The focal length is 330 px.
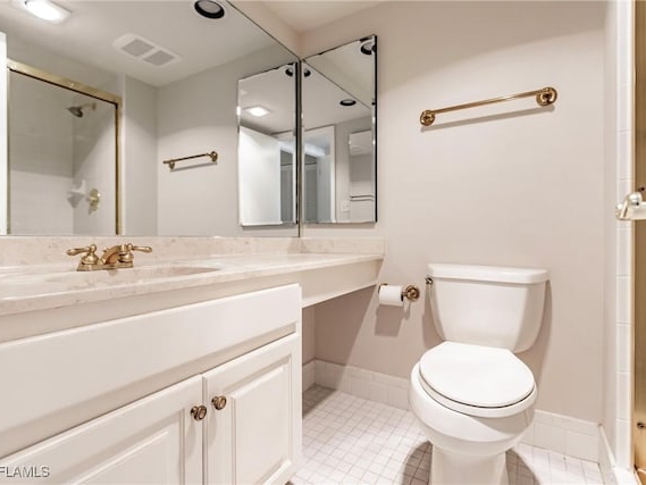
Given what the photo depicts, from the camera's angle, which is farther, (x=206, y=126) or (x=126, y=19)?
(x=206, y=126)

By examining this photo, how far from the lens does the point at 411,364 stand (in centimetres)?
166

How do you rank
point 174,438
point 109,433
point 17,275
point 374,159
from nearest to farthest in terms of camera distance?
point 109,433 → point 174,438 → point 17,275 → point 374,159

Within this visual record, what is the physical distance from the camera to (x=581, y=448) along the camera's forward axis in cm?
129

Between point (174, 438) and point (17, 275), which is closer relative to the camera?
point (174, 438)

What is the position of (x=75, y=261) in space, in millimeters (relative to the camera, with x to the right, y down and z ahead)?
(-769, 60, 1052)

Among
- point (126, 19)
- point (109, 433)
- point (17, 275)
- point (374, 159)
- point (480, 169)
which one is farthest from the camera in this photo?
point (374, 159)

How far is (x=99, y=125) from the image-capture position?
114 cm

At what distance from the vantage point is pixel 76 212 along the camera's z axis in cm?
108

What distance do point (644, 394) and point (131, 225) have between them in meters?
1.72

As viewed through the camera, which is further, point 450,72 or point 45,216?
point 450,72

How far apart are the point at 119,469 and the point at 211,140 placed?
1.29 meters

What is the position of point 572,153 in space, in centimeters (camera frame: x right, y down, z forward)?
(101, -36, 129)

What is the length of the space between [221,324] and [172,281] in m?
0.17

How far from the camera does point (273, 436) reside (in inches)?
38.4

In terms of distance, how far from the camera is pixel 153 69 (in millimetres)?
1306

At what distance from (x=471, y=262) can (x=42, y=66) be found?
171cm

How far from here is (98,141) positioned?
1.13 metres

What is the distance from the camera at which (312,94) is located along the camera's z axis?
196 centimetres

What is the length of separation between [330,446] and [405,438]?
33 cm

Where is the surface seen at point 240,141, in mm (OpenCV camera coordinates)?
(-427, -526, 1724)

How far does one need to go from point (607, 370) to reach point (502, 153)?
930mm

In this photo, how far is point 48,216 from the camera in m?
1.02
